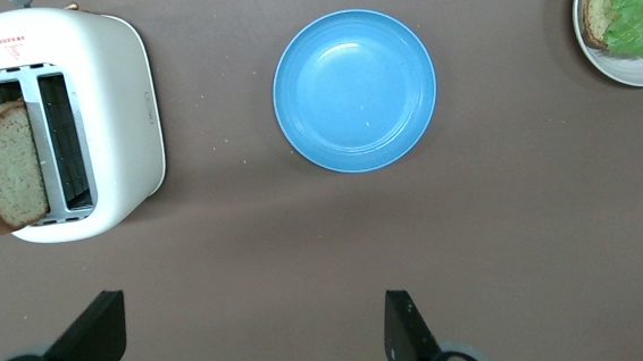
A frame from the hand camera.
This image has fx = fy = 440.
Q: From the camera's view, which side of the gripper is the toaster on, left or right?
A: left
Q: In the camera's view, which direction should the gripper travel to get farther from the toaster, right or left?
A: right
